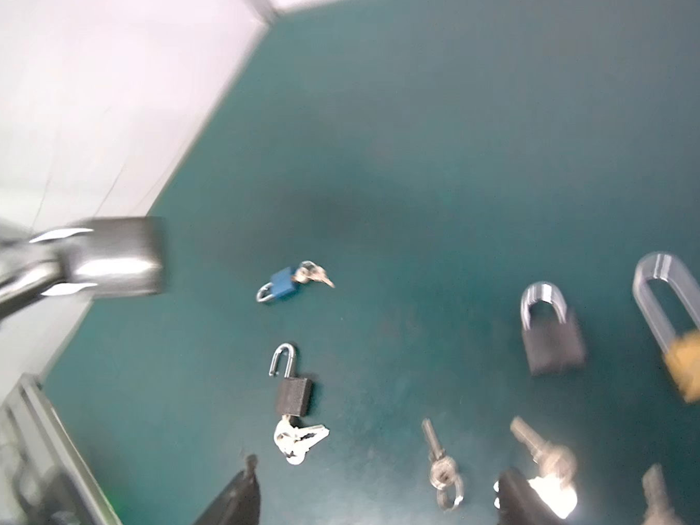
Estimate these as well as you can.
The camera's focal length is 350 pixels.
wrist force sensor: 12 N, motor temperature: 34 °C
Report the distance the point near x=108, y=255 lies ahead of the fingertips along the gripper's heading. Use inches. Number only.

2.9

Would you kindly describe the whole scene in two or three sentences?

A dark green surface holds several padlocks, including a small blue one, dark ones and a yellowish one with a long shackle, along with some keys. A blurry, shiny metallic object juts in from the left, in front of a pale background. Two dark fingertips are visible along the bottom edge.

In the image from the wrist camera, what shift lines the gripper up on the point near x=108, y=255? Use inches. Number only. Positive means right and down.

-4.3, -1.4

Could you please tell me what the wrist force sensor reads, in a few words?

12 N

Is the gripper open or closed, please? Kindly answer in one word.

Open

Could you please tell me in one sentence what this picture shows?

It shows several padlocks and keys spread out on a dark green surface, with dark gripper fingertips at the bottom edge.

